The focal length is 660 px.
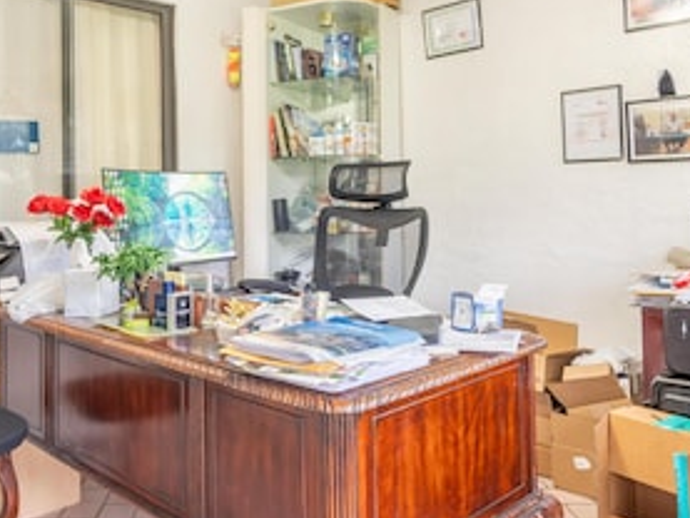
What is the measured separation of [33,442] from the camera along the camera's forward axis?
197 cm

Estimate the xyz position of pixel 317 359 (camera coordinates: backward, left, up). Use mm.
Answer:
(-1268, 60, -181)

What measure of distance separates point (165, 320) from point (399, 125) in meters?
2.24

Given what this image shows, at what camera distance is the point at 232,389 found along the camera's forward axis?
1.33m

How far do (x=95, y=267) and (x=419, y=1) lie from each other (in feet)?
7.97

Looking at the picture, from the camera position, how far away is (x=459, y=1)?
3.33 metres

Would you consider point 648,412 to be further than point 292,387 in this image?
Yes

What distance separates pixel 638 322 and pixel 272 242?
1.74 meters

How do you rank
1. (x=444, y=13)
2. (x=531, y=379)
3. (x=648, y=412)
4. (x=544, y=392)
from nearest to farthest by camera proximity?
(x=531, y=379), (x=648, y=412), (x=544, y=392), (x=444, y=13)

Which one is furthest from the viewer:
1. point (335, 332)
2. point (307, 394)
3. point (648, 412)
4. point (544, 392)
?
point (544, 392)

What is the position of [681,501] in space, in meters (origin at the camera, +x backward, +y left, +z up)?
(-1.92, -0.85, -0.61)

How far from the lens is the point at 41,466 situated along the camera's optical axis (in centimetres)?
237

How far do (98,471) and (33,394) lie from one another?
402 millimetres

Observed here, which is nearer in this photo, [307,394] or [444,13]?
[307,394]

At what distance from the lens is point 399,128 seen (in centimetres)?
363

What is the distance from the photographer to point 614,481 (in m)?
2.21

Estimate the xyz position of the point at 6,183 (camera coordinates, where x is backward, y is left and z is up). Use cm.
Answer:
(-274, 150, 34)

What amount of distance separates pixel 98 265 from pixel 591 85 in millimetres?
2232

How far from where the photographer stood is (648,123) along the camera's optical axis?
9.29 ft

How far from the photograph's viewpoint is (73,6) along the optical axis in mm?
2905

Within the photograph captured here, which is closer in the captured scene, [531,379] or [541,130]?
[531,379]

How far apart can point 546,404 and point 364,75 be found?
6.06ft

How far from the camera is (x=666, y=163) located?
2824 millimetres
